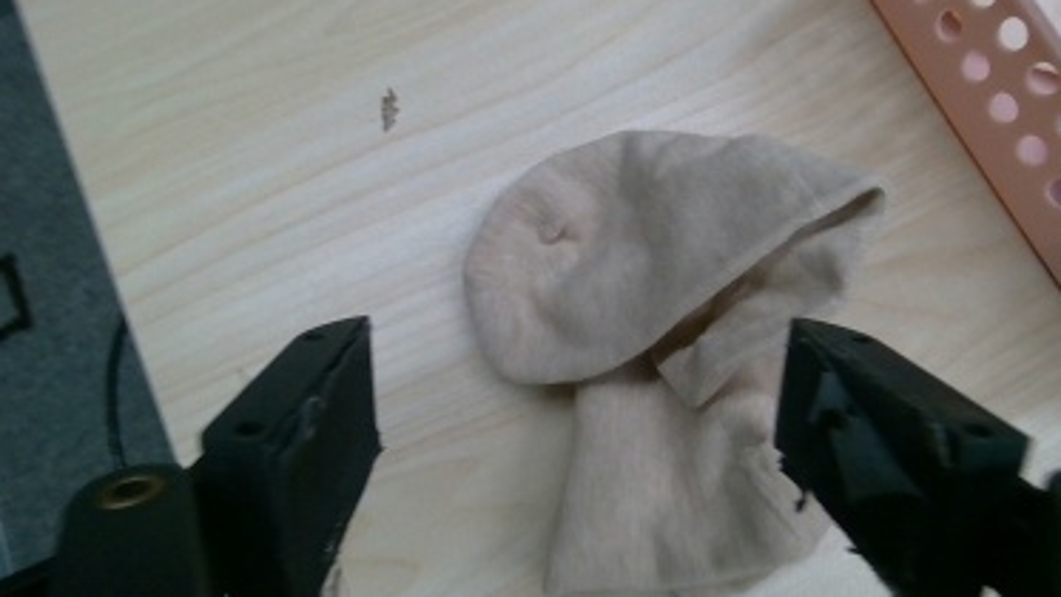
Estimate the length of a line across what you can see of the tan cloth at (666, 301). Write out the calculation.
True size ≈ 13.1 cm
Edge pixels: (638, 587), (684, 134)
Apparent size = sqrt((684 - 638)^2 + (587 - 134)^2) = 455 px
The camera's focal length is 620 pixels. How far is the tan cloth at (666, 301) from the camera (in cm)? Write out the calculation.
Depth = focal length * true size / apparent size = 620 * 13.1 / 455 = 17.9 cm
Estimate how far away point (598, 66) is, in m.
0.215
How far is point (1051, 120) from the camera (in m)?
0.168
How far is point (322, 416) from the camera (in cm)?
7.8
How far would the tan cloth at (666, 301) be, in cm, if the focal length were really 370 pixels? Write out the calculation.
Depth = focal length * true size / apparent size = 370 * 13.1 / 455 = 10.7 cm
